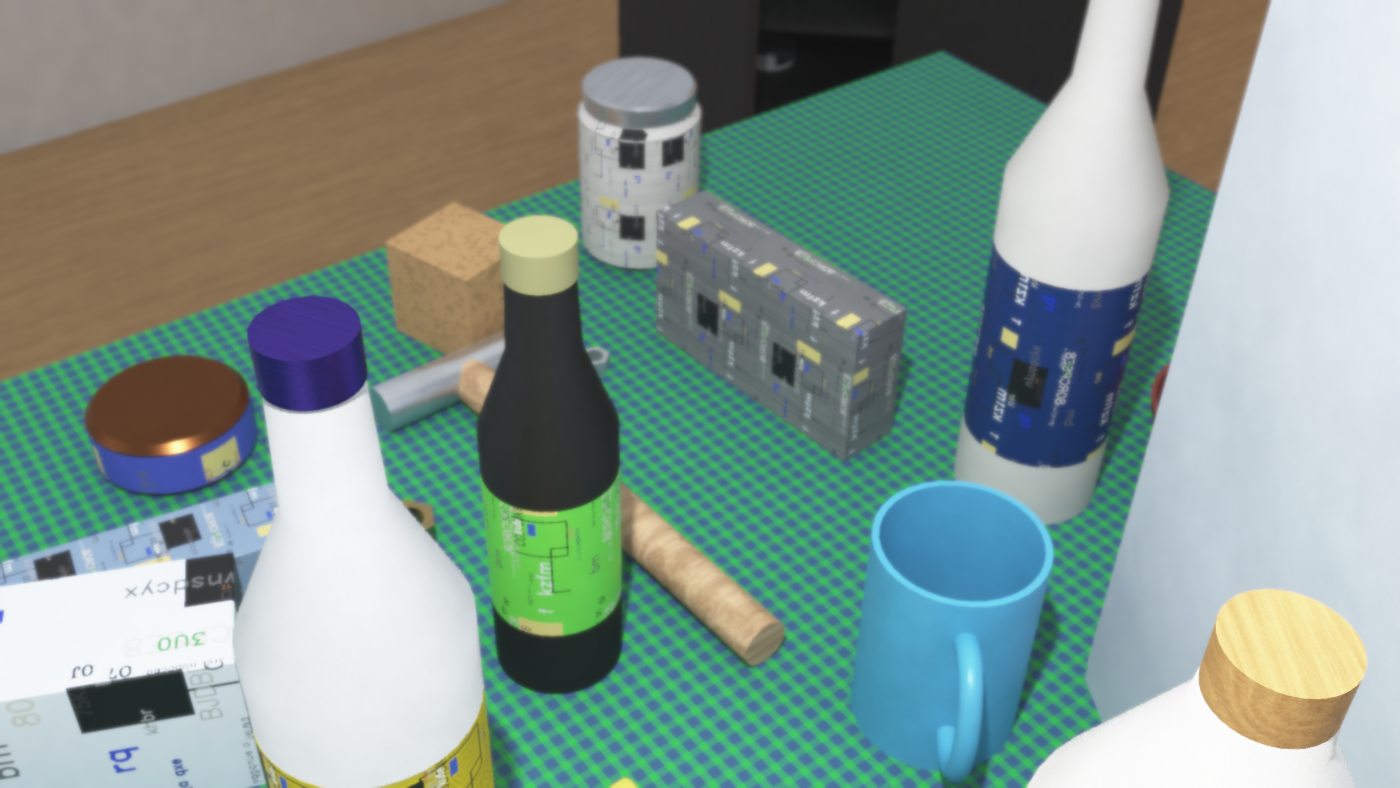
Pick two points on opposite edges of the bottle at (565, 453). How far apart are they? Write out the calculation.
Real size ≈ 5.8 cm
Endpoints: (479, 460), (619, 449)
Apparent size = √((619 − 479)² + (460 − 449)²) = 140 px
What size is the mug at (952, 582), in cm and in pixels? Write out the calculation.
Real size ≈ 12.7 cm
Endpoints: (909, 764), (976, 484)
Apparent size = √((976 − 909)² + (764 − 484)²) = 288 px
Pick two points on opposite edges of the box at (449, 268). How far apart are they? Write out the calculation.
Real size ≈ 8.6 cm
Endpoints: (442, 209), (460, 348)
Apparent size = √((460 − 442)² + (348 − 209)²) = 140 px
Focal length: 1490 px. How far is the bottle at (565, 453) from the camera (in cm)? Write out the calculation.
Depth = focal length × real size ÷ apparent size = 1490 × 5.8 ÷ 140 = 61.7 cm
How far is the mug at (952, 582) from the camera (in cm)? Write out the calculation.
Depth = focal length × real size ÷ apparent size = 1490 × 12.7 ÷ 288 = 65.7 cm
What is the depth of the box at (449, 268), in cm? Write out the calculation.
Depth = focal length × real size ÷ apparent size = 1490 × 8.6 ÷ 140 = 91.5 cm
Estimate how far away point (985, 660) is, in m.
0.617
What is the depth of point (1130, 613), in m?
0.643
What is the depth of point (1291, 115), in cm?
48.5
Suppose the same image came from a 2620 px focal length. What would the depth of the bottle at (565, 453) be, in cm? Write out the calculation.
Depth = focal length × real size ÷ apparent size = 2620 × 5.8 ÷ 140 = 108.5 cm
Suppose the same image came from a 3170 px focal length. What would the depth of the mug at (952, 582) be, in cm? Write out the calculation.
Depth = focal length × real size ÷ apparent size = 3170 × 12.7 ÷ 288 = 139.8 cm
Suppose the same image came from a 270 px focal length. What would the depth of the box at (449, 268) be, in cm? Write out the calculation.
Depth = focal length × real size ÷ apparent size = 270 × 8.6 ÷ 140 = 16.6 cm
